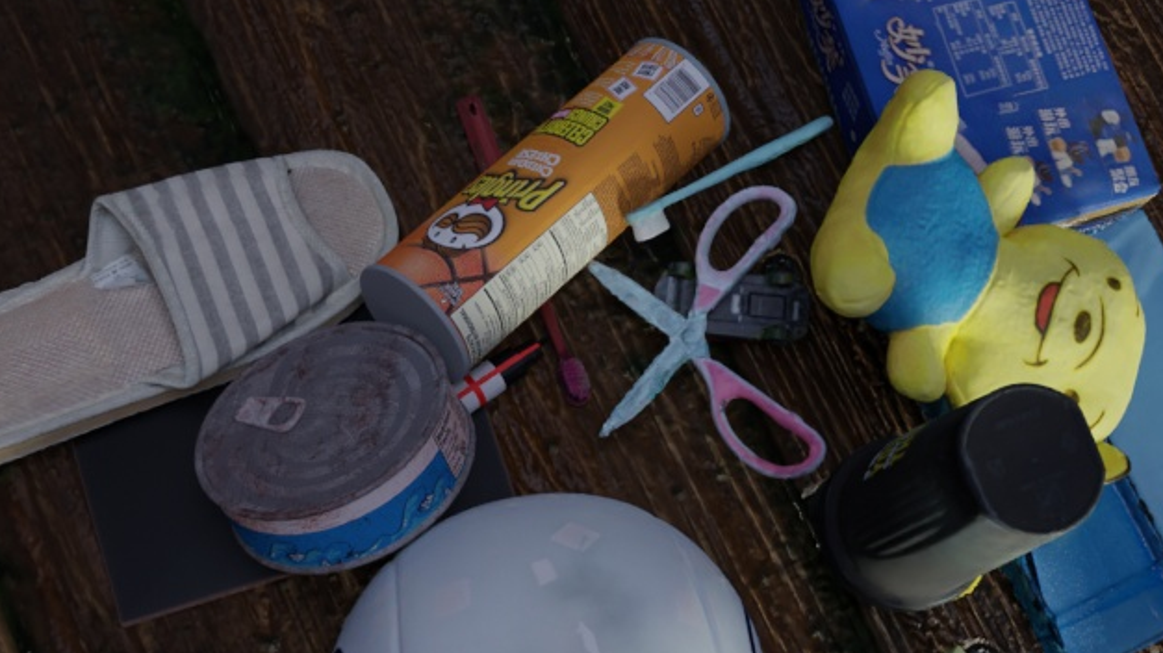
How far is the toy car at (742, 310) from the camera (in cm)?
96.0
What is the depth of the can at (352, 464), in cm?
84.5
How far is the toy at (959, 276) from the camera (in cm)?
90.9
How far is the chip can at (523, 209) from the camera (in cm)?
91.9
